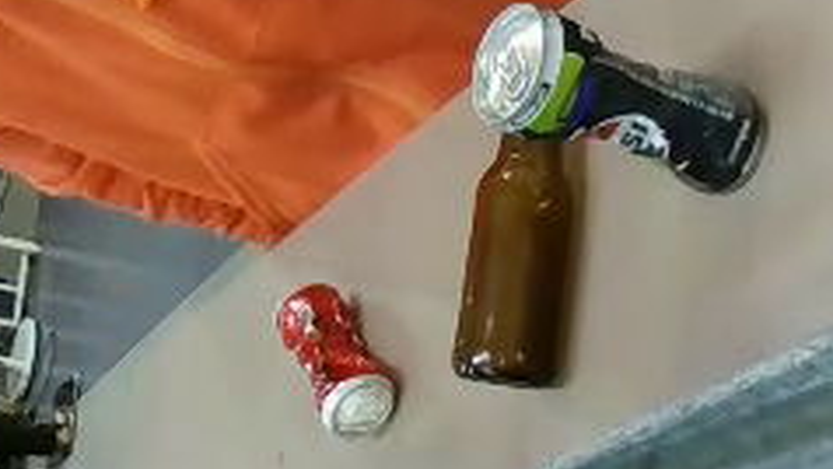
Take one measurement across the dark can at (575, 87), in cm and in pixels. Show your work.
True span ~ 14.1 cm
Opposite edges: (476, 54), (761, 150)
Apparent span = sqrt((761 - 476)**2 + (150 - 54)**2) = 301 px
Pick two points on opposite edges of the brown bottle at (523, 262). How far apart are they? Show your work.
True span ~ 5.5 cm
Opposite edges: (467, 256), (567, 267)
Apparent span = sqrt((567 - 467)**2 + (267 - 256)**2) = 101 px
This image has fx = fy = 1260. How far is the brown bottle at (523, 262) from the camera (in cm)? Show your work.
Distance = focal length * true span / apparent span = 1260 * 5.5 / 101 = 68.6 cm
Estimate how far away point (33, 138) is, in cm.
100.2
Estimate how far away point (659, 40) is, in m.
0.652
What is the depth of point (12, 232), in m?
6.208
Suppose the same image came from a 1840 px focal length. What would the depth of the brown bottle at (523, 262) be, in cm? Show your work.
Distance = focal length * true span / apparent span = 1840 * 5.5 / 101 = 100.2 cm
